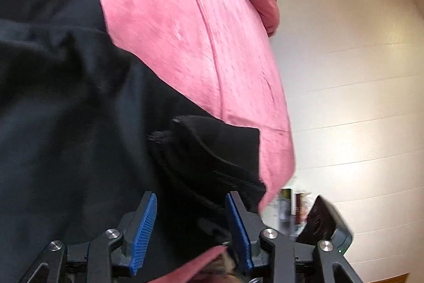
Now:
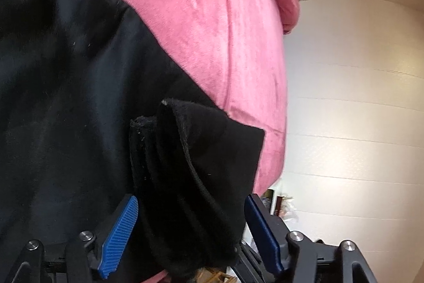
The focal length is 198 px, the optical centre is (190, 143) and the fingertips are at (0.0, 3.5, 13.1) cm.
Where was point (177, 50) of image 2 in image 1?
[172, 78]
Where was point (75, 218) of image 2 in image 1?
[118, 215]
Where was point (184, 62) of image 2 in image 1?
[180, 86]
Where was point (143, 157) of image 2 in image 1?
[164, 162]
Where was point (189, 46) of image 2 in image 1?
[182, 73]
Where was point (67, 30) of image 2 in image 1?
[94, 78]
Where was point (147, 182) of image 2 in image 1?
[169, 182]
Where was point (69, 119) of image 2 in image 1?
[105, 141]
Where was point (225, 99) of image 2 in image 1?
[221, 110]
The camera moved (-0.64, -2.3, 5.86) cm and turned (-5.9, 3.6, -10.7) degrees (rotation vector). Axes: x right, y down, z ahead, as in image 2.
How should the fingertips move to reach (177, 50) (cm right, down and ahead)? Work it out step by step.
In image 1: (172, 78)
Lens distortion: small
With the camera's turn undone = (172, 78) rotated by (5.9, -3.6, 10.7) degrees = (173, 51)
Shift in x = 173 - 177 = -4 px, too small to triangulate
Depth: about 21.8 cm
Right of the camera: about -1.5 cm
Down from the camera: about -11.0 cm
From the fingertips = (right, down, depth) - fingertips = (-1.5, -11.0, 21.8) - (0.0, 3.5, 13.1) = (-1.5, -14.5, 8.7) cm
If I closed now, would that point be between the fingertips? no
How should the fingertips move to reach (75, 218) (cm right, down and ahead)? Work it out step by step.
In image 1: (118, 215)
Lens distortion: too large to triangulate
Depth: about 14.1 cm
Right of the camera: about -9.8 cm
Down from the camera: about 6.5 cm
From the fingertips = (right, down, depth) - fingertips = (-9.8, 6.5, 14.1) - (0.0, 3.5, 13.1) = (-9.8, 3.0, 1.0) cm
If I closed now, would that point be between the fingertips? no
